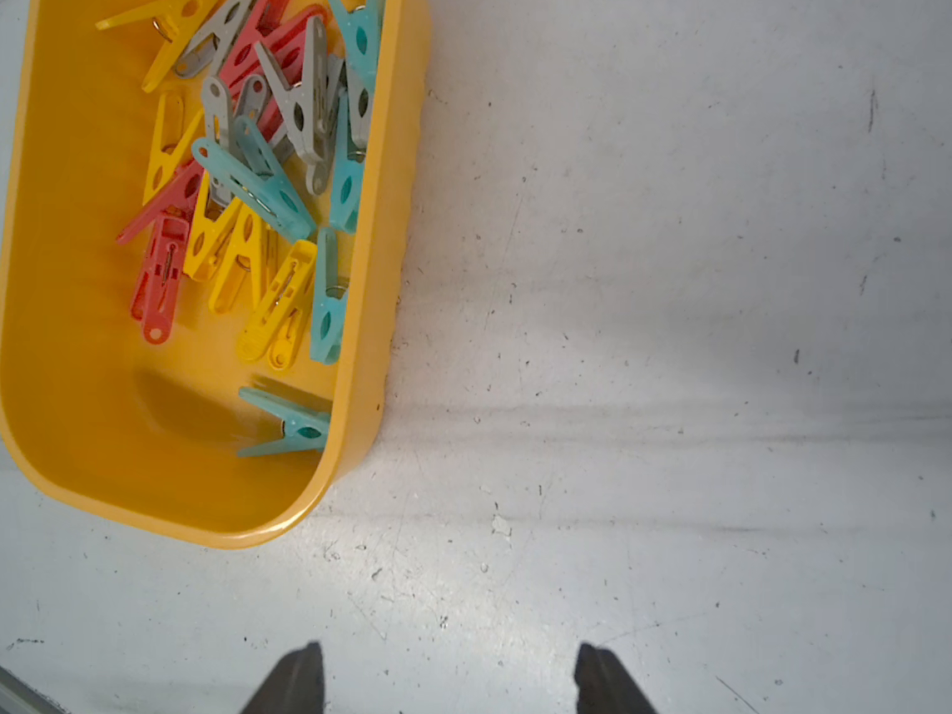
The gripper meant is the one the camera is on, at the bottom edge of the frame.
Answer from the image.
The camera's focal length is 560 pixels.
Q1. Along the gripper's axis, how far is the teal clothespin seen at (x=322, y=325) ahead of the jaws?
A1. Around 166 mm forward.

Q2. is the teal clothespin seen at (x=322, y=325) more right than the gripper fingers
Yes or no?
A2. No.

